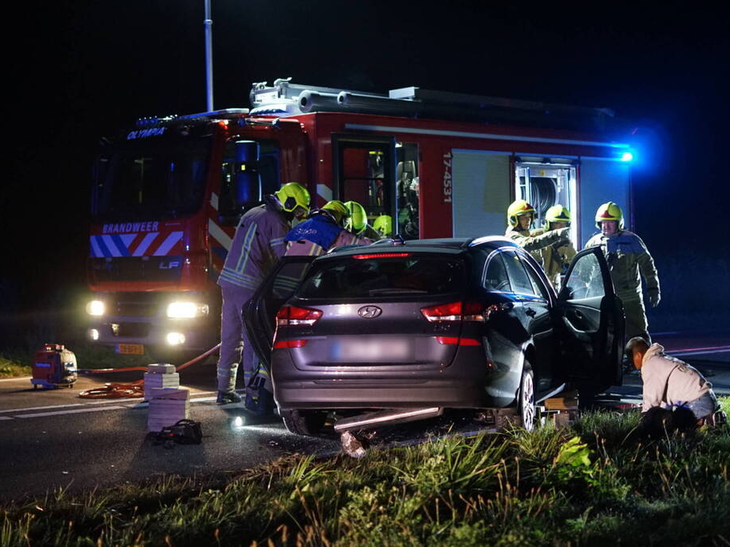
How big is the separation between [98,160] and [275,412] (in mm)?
4814

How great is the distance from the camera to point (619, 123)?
18.4 meters

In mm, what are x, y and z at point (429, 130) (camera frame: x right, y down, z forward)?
(777, -1716, 14685)

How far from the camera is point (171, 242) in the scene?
40.8ft

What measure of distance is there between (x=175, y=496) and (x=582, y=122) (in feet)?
40.2

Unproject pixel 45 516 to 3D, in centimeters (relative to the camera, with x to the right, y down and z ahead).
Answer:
(-151, 115, 581)

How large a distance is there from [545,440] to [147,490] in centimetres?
221

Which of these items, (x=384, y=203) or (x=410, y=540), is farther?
(x=384, y=203)

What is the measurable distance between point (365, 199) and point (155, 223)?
96.1 inches

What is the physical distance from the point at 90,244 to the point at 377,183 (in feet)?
10.7

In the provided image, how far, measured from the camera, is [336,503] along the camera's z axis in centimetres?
572

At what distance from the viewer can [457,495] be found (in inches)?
230

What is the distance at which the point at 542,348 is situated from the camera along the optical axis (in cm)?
875

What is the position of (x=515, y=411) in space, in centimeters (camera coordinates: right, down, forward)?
(100, 91, 811)

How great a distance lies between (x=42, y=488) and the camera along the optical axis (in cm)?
706

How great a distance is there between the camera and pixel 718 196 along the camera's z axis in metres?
48.3

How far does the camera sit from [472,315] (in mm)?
7724

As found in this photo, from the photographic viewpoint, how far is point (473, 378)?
302 inches

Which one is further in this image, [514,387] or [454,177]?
[454,177]

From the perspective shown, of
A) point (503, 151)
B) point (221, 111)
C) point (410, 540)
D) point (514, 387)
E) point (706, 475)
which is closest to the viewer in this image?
point (410, 540)

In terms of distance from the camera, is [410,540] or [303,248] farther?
[303,248]

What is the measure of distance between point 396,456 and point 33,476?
7.38 ft

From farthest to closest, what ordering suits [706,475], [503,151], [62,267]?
1. [62,267]
2. [503,151]
3. [706,475]
